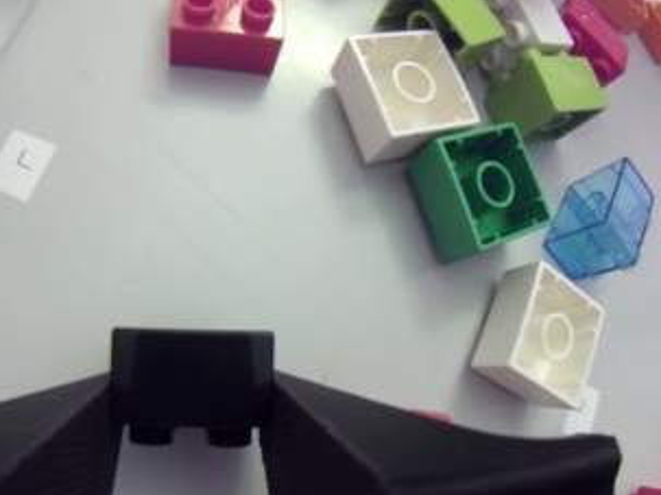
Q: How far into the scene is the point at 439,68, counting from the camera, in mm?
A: 136
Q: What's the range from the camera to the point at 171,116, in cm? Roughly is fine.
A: 13
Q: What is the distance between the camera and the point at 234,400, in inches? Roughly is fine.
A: 4
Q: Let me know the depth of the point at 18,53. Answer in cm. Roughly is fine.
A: 12
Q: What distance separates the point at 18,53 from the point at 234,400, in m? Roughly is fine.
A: 0.12
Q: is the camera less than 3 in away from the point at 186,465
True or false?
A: false
